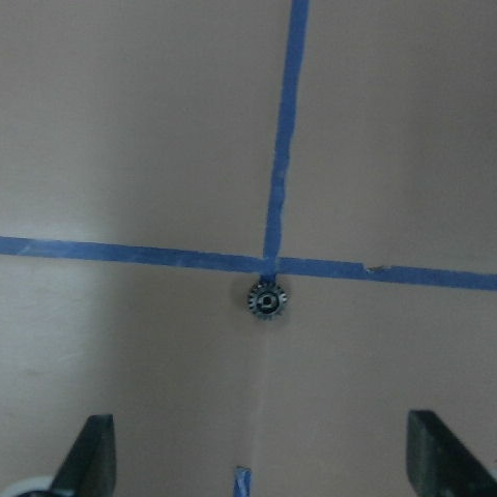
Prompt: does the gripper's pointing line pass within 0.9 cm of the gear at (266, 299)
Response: nope

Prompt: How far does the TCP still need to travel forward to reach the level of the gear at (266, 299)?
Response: 11.9 cm

